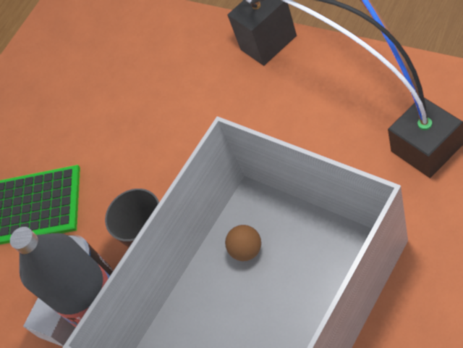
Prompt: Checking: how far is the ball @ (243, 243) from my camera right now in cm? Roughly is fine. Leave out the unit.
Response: 115

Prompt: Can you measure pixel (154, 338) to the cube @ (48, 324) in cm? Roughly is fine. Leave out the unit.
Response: 16

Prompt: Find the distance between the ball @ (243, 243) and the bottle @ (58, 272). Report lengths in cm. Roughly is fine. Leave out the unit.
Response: 30

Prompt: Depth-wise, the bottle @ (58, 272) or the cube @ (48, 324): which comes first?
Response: bottle

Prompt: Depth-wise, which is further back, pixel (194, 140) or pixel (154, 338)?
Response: pixel (194, 140)

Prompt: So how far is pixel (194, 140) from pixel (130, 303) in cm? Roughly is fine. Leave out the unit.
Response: 35

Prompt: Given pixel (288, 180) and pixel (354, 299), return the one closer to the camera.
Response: pixel (354, 299)

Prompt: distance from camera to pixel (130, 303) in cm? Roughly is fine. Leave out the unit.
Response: 110

